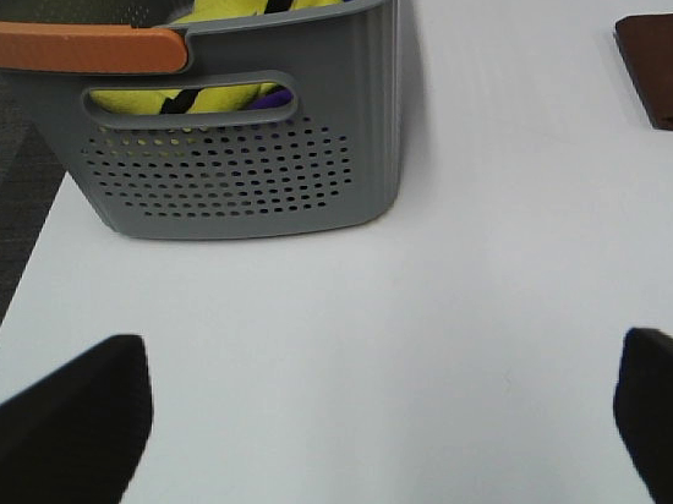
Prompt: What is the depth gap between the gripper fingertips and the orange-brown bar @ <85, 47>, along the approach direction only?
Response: 0.202 metres

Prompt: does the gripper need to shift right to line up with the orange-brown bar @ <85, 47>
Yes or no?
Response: no

